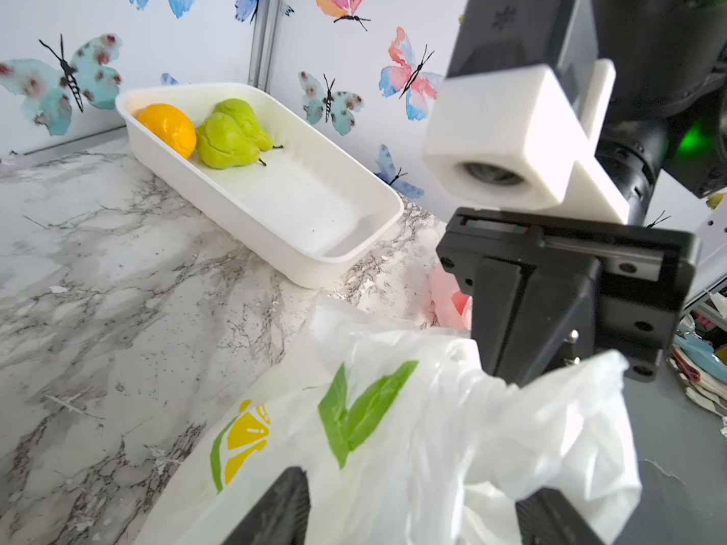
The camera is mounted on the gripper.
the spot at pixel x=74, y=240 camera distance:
16.1 in
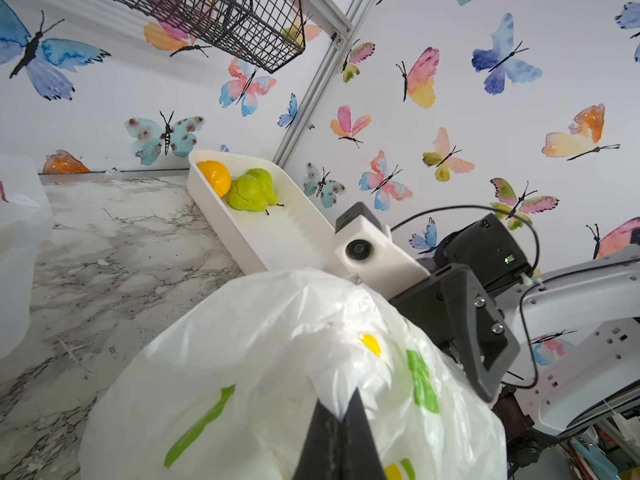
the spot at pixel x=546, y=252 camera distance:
23.9 in
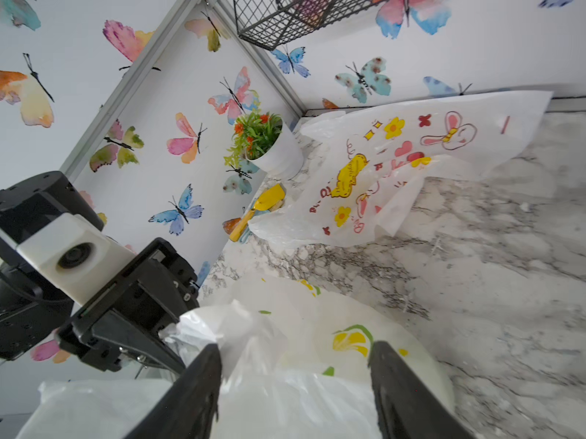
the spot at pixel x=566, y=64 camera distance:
13.3 in
